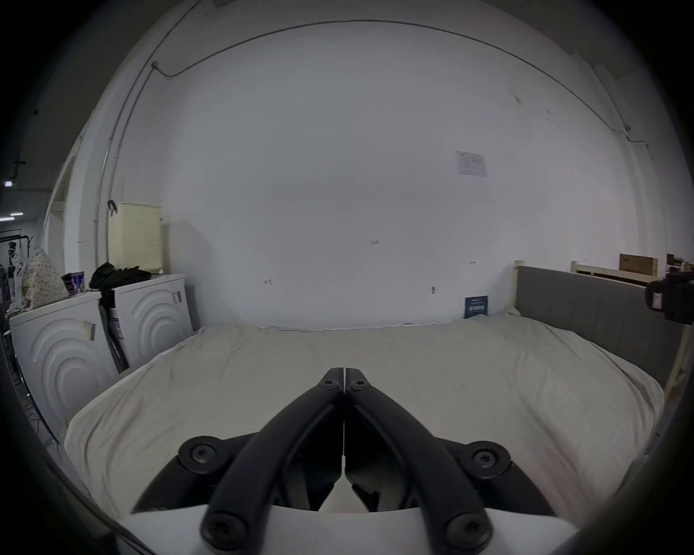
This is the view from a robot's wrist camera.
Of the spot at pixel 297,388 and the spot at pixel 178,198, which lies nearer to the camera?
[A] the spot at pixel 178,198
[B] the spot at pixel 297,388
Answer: [B]
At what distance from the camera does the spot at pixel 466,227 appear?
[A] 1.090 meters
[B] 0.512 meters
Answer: [A]
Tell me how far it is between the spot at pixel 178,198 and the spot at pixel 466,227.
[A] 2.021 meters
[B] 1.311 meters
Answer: [A]
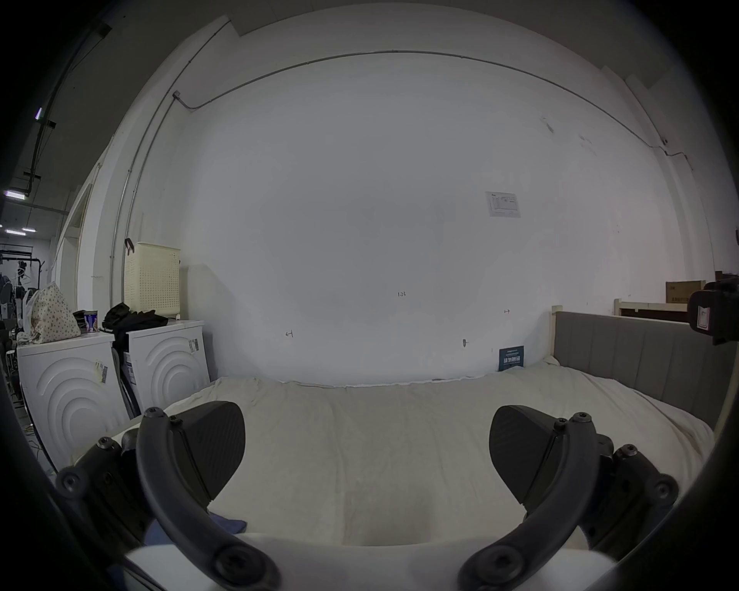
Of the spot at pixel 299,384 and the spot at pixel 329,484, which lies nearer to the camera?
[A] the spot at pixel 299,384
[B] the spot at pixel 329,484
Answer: [B]
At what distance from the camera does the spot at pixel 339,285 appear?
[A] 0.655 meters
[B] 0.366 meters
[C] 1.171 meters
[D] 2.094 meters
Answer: [C]
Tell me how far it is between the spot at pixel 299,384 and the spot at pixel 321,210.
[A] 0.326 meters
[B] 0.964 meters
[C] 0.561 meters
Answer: [B]
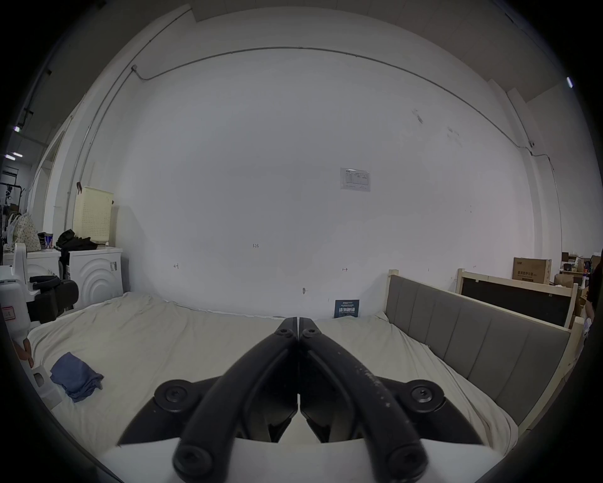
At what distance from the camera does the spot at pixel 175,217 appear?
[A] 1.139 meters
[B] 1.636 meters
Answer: [A]
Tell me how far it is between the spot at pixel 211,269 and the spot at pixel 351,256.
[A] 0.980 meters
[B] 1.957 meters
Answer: [A]
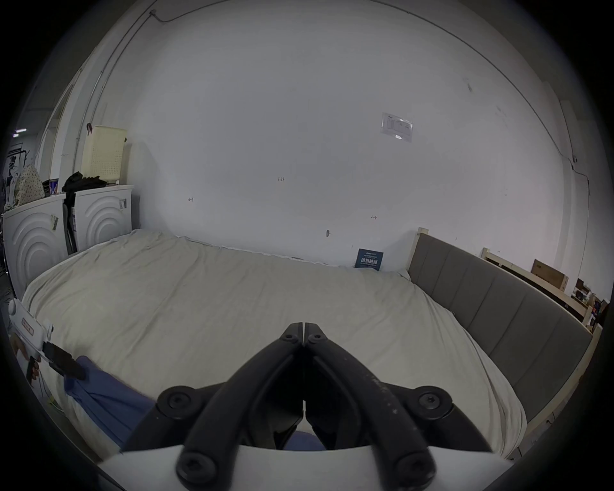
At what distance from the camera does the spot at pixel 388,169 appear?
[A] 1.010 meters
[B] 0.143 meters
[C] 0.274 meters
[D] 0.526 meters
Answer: [A]
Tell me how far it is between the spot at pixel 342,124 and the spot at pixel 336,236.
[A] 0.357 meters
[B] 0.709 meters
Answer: [B]
